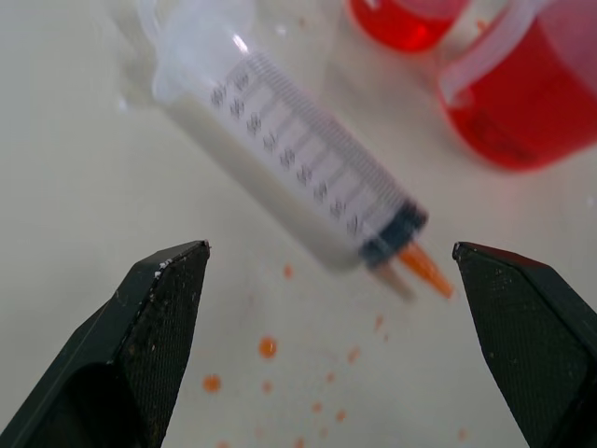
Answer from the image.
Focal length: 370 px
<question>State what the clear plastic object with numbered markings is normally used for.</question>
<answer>Measuring and dispensing liquids</answer>
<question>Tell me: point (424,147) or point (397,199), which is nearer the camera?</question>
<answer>point (397,199)</answer>
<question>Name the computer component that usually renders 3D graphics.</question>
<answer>The graphics card (GPU)</answer>
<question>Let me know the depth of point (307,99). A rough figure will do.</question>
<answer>0.16 m</answer>
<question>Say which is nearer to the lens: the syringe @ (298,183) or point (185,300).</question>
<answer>point (185,300)</answer>
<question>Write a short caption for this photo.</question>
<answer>A gripper hovers near a syringe on a splattered surface.</answer>
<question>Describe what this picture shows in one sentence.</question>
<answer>A clear plastic syringe with an orange tip lies on a pale surface dotted with orange-red drops, with containers of red liquid behind it and two dark gripper fingers in the foreground.</answer>
